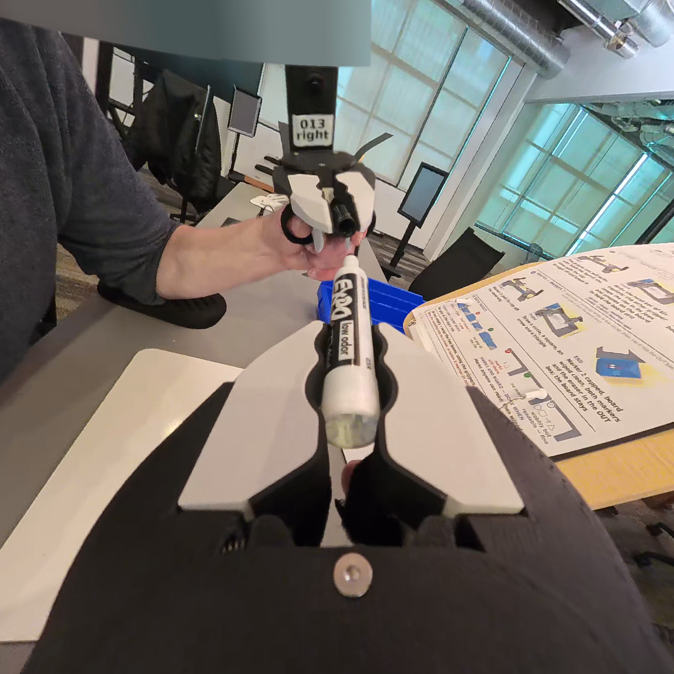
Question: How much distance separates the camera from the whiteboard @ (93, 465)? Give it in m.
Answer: 0.320 meters, roughly.

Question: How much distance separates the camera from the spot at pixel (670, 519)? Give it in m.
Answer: 1.939 meters, roughly.

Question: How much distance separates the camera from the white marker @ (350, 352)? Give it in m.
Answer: 0.106 meters, roughly.

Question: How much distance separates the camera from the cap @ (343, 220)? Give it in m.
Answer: 0.246 meters, roughly.

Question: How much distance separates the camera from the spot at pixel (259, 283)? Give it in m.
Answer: 0.766 meters, roughly.

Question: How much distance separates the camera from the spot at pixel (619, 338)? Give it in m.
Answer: 0.304 meters, roughly.

